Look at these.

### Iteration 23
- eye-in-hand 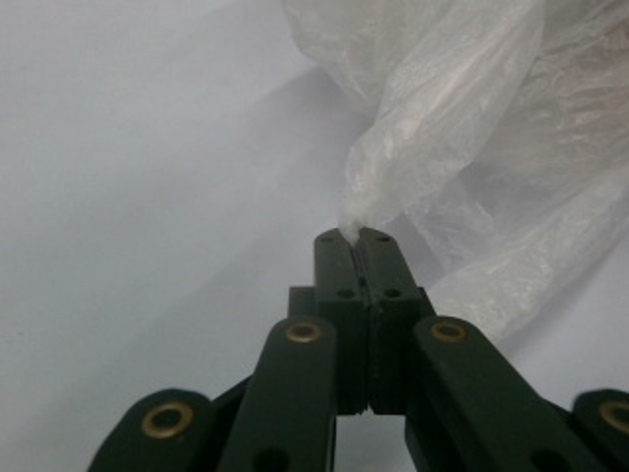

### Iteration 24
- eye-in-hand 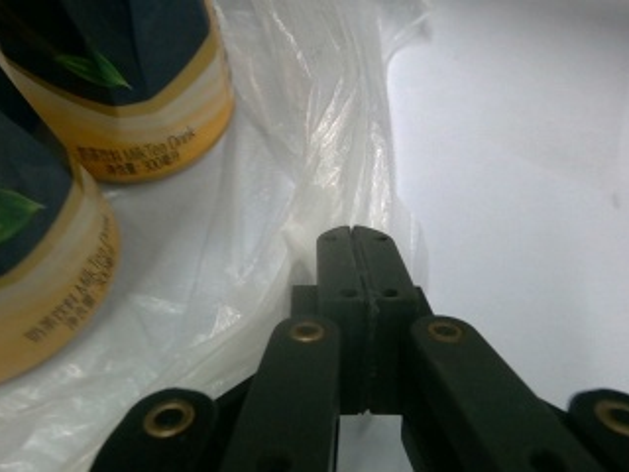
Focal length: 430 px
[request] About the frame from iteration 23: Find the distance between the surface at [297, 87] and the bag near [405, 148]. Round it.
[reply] ~10 centimeters
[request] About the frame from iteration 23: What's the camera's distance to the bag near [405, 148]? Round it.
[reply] ~11 centimeters
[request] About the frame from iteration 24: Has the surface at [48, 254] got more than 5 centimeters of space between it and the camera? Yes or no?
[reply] yes
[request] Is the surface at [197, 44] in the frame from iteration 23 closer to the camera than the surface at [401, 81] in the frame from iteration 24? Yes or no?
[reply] no
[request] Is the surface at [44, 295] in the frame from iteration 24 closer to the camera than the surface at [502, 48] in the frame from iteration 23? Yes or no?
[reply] yes
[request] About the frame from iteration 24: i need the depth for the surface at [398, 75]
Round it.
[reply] ~16 centimeters
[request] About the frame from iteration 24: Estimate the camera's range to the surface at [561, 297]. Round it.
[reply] ~12 centimeters
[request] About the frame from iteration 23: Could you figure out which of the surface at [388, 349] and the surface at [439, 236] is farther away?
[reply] the surface at [439, 236]
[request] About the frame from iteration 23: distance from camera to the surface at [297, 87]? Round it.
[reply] ~20 centimeters
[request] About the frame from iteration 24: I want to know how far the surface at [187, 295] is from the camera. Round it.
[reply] ~9 centimeters
